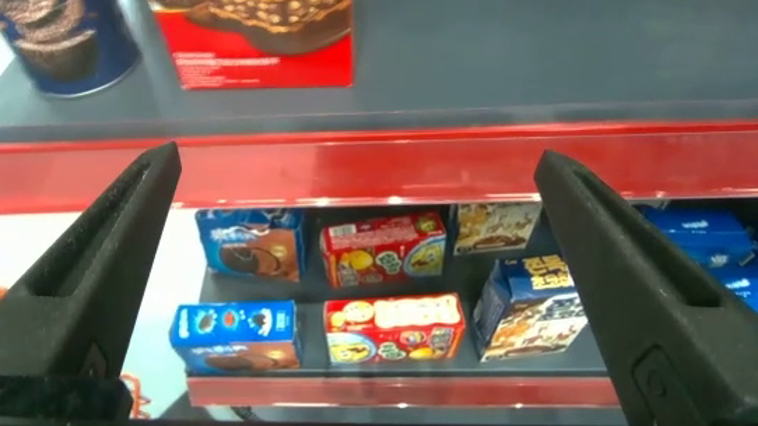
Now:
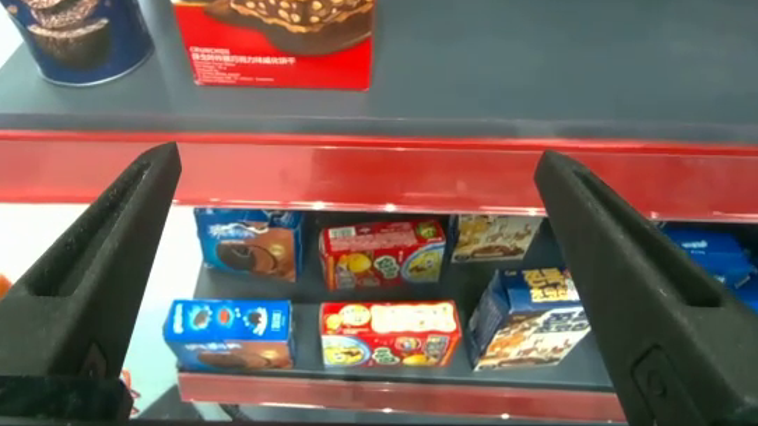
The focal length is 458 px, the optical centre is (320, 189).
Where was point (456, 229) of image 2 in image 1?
[456, 221]
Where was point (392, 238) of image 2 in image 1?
[392, 233]
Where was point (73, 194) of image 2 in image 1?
[71, 203]
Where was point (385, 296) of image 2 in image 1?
[388, 292]
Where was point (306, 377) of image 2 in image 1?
[315, 376]
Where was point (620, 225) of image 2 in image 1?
on the gripper
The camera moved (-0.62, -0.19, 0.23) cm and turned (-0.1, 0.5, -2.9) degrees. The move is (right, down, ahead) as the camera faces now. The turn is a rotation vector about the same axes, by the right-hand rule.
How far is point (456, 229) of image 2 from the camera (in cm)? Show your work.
In image 1: (456, 221)
Lens distortion: small
With the camera's turn undone = (456, 221) rotated by (0.1, -0.5, 2.9) degrees = (450, 227)
Disparity in x = 450 − 456 = -6 px, too small to triangulate
Estimated depth ≈ 52.3 cm
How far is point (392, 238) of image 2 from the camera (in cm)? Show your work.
In image 1: (392, 233)
Lens distortion: small
With the camera's turn undone = (392, 233) rotated by (0.1, -0.5, 2.9) degrees = (386, 236)
Disparity in x = 386 − 392 = -6 px, too small to triangulate
Estimated depth ≈ 48.0 cm
